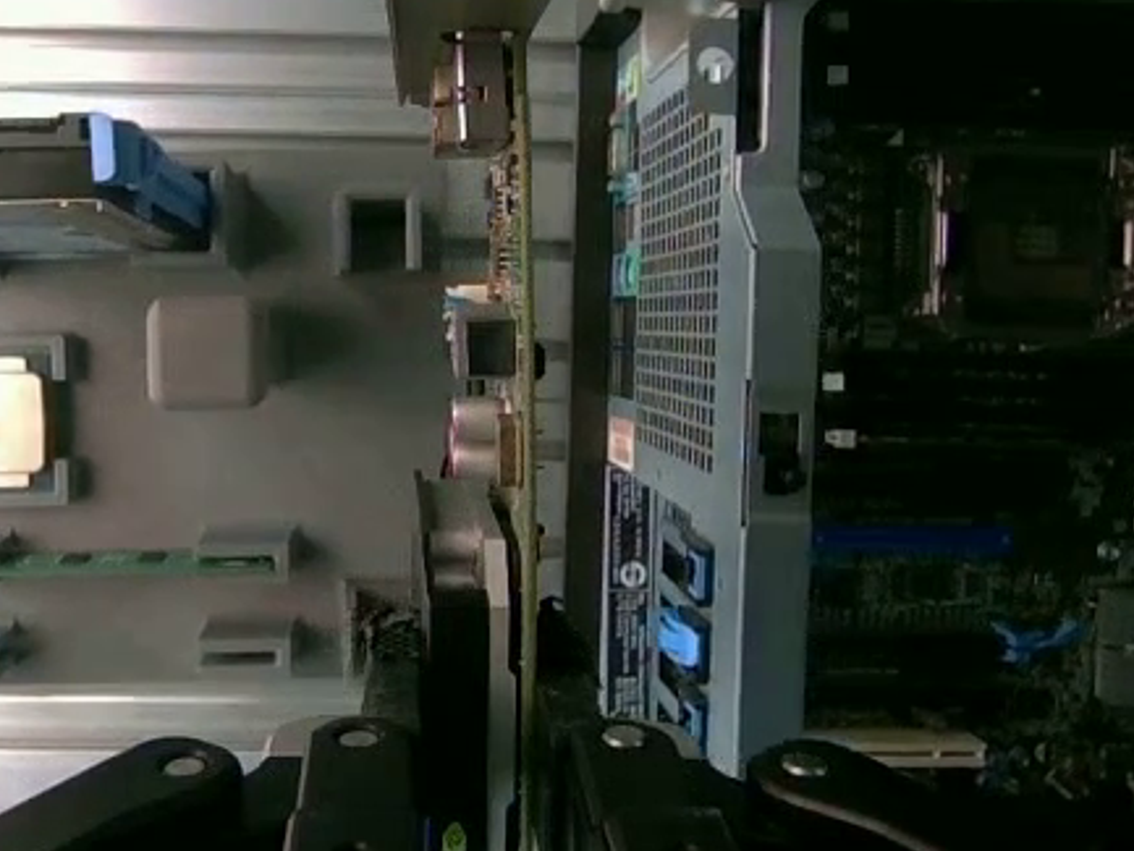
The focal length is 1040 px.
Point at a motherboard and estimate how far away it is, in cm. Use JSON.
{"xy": [1035, 179], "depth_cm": 39.8}
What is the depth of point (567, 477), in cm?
41.4
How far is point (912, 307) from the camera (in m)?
0.399
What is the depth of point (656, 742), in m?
0.107
